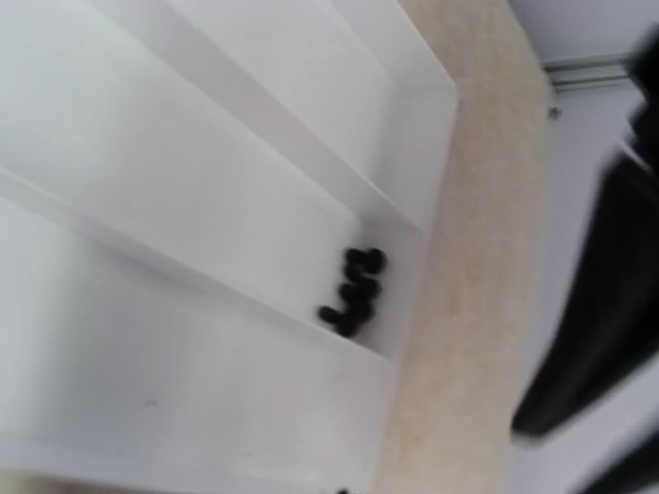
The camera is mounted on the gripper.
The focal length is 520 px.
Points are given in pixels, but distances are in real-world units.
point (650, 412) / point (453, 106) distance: 39.4 cm.
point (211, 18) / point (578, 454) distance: 53.9 cm.
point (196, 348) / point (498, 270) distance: 34.7 cm.
